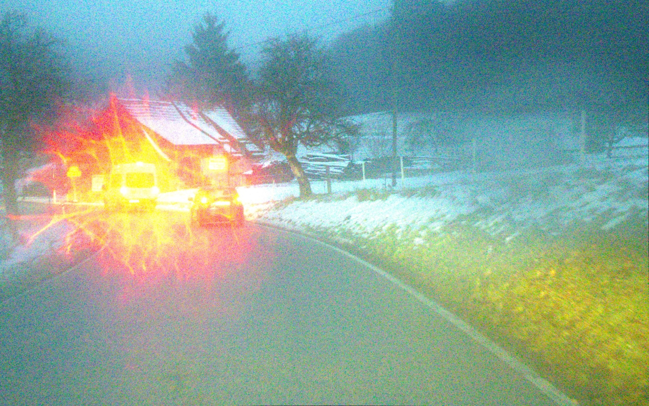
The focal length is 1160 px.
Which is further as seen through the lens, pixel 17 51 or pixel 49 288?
pixel 17 51

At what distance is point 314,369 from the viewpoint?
9210 millimetres

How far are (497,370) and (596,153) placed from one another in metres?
10.4

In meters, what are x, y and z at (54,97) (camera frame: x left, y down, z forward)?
(13.86, -5.19, 60.00)

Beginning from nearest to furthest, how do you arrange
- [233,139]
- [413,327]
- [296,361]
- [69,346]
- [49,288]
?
[296,361]
[69,346]
[413,327]
[49,288]
[233,139]

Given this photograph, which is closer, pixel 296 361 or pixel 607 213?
pixel 296 361

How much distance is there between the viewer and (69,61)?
61.1 meters

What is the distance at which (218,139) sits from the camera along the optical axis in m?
59.9

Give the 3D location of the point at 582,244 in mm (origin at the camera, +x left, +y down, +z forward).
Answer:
(-2727, 470, 12130)

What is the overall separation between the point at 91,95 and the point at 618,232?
2138 inches

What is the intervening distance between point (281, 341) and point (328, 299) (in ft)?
12.2

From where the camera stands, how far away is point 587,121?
745 inches

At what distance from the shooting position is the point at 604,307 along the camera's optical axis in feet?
32.3

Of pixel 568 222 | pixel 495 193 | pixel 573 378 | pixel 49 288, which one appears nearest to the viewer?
pixel 573 378

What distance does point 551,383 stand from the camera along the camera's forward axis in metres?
8.57

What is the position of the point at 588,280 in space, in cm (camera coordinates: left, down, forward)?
(-250, 76, 1087)

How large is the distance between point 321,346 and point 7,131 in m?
55.4

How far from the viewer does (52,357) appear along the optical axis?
10021 millimetres

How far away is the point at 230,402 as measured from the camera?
26.6 feet

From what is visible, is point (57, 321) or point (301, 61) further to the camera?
point (301, 61)

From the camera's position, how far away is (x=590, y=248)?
1193 cm

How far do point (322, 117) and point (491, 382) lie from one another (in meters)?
42.0

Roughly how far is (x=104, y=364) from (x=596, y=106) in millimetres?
11700
